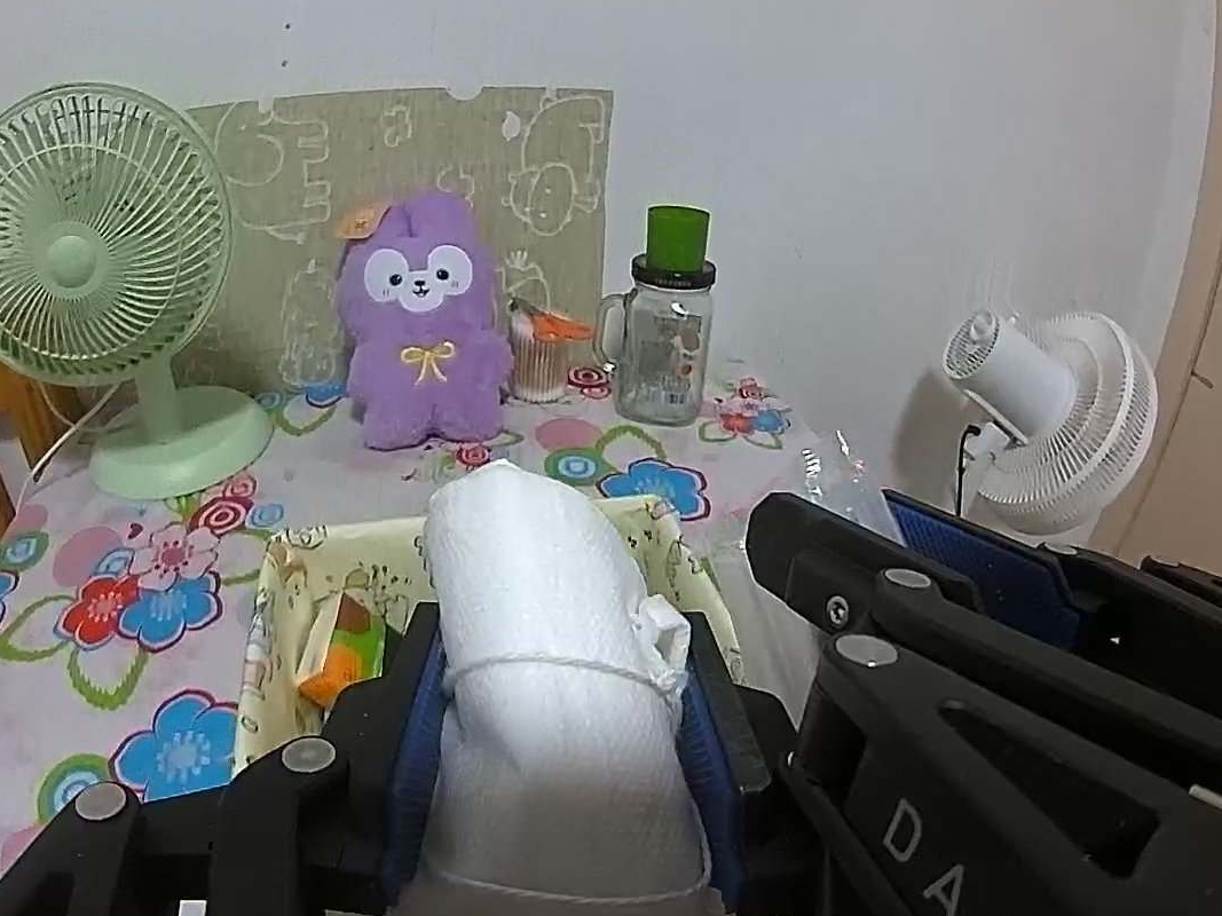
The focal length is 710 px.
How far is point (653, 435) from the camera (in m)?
0.604
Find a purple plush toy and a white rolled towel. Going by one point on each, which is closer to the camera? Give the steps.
Purple plush toy: at (420, 322), depth ≈ 55.6 cm
White rolled towel: at (549, 673), depth ≈ 8.4 cm
Comparison: 8.4 < 55.6
Closer to the camera: white rolled towel
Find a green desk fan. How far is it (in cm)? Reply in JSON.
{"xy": [91, 260], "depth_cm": 36.3}
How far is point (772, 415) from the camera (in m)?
0.648
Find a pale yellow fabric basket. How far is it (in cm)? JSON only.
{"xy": [668, 530], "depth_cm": 33.0}
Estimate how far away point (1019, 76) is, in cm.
66.8
